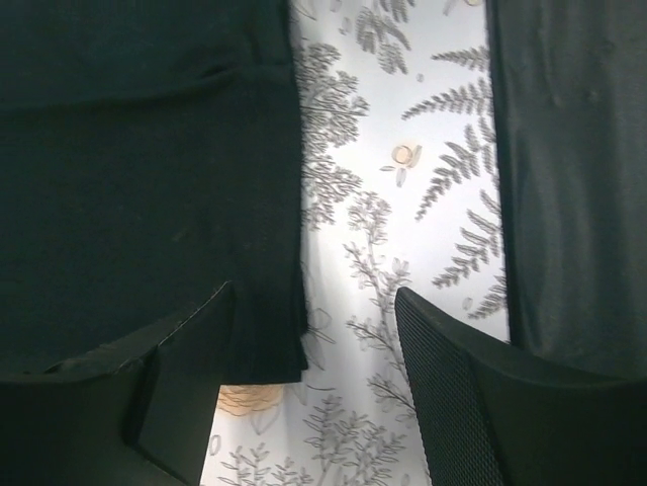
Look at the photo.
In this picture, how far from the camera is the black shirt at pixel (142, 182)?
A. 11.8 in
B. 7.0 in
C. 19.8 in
B
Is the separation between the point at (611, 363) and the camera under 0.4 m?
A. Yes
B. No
A
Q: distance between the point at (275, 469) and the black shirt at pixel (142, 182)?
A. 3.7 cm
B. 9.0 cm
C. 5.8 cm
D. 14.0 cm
D
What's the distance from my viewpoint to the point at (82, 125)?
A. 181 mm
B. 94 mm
A
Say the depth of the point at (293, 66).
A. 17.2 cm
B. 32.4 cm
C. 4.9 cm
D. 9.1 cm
A
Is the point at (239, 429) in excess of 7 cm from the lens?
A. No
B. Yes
B
